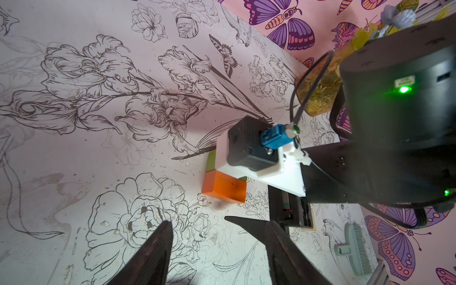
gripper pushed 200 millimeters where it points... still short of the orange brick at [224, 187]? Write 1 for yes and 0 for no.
0

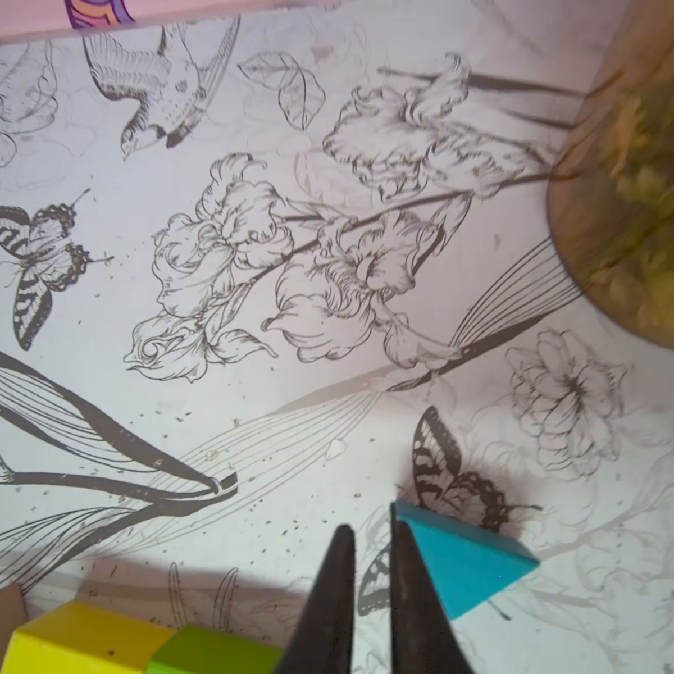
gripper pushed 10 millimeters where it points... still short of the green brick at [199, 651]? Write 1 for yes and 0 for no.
1

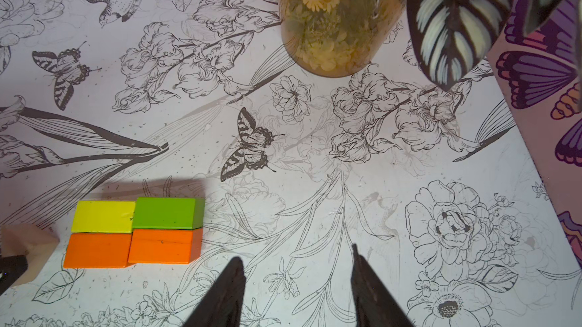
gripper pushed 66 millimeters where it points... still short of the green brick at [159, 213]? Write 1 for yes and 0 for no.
1

